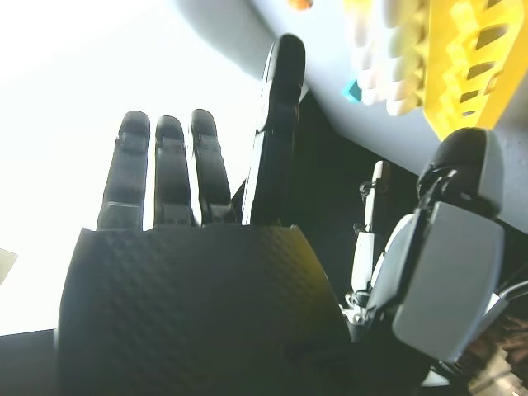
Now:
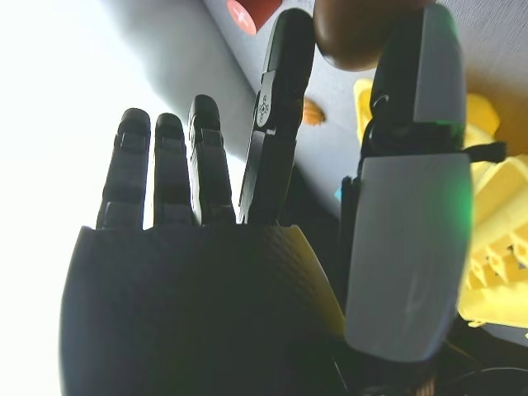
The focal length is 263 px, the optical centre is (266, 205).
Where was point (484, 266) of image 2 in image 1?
[456, 80]
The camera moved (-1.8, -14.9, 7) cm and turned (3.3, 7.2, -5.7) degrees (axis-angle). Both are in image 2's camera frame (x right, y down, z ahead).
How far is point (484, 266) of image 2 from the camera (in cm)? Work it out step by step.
In image 1: (456, 80)
Lens distortion: too large to triangulate
Estimated depth ~ 22.1 cm
